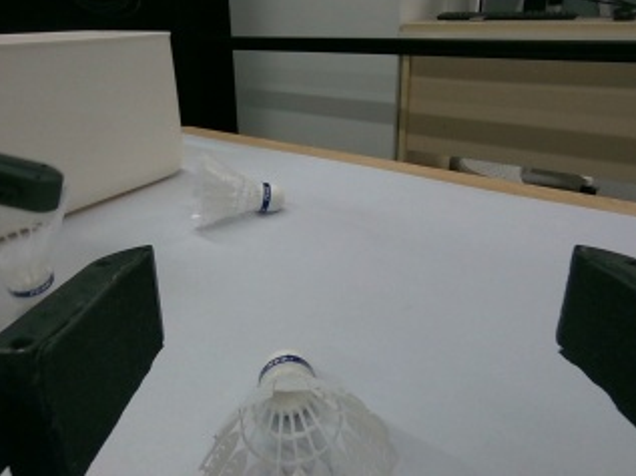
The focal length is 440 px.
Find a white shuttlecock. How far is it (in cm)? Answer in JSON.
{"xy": [231, 195], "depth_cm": 37.1}
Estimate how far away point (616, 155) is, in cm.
126.6
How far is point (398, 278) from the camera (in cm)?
29.5
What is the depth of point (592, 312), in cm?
8.6
